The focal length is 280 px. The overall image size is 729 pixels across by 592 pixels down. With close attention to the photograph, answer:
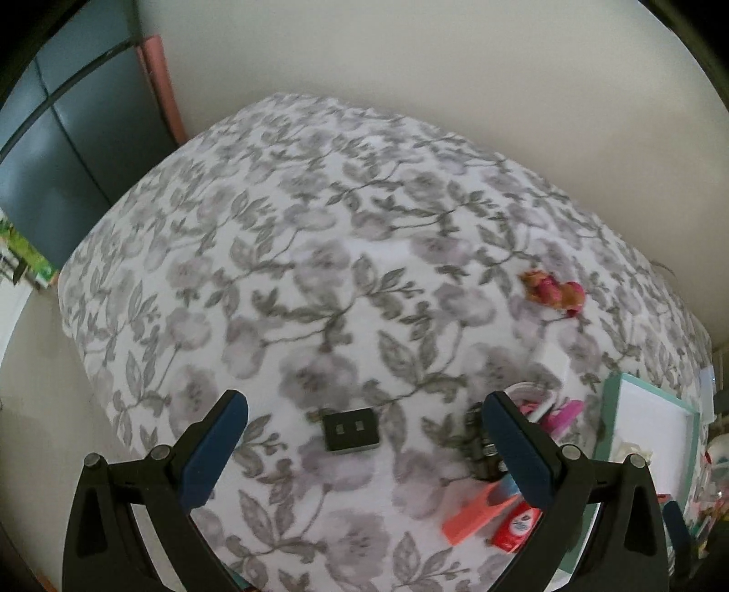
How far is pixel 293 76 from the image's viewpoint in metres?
0.508

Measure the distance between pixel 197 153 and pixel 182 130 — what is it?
3.336 feet

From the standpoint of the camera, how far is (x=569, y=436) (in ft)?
0.698

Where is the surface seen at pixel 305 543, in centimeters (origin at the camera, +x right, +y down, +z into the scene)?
(-4.9, 19.8, 17.7)

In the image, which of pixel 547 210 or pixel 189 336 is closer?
pixel 189 336

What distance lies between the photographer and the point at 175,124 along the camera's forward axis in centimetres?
93.0

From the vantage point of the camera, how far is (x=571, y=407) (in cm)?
20.2

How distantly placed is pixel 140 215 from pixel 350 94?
503 mm

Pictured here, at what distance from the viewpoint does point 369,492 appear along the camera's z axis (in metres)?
0.201

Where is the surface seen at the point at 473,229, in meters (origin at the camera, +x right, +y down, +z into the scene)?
(0.138, -0.104, 0.323)

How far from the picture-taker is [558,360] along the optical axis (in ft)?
0.720

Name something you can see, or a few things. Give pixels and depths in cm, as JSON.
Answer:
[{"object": "black square adapter", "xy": [350, 431], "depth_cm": 18.0}, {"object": "white charger", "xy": [554, 360], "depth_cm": 21.8}, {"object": "red tube", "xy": [517, 528], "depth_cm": 16.3}]

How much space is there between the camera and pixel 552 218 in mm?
341

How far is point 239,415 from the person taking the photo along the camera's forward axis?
10.0 cm

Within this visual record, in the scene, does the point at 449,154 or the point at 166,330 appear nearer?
the point at 166,330

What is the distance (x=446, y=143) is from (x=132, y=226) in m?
0.566

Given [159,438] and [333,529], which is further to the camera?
[159,438]

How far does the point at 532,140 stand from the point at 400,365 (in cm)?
46.2
